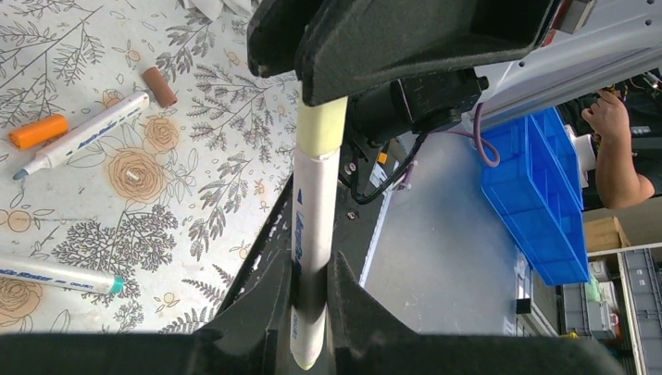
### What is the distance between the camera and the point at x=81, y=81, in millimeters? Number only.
271

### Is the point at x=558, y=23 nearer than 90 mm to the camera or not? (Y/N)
N

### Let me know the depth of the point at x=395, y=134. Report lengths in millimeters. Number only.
477

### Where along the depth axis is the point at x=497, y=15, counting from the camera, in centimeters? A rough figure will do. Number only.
12

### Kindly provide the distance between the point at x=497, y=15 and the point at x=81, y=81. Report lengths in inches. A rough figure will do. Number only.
11

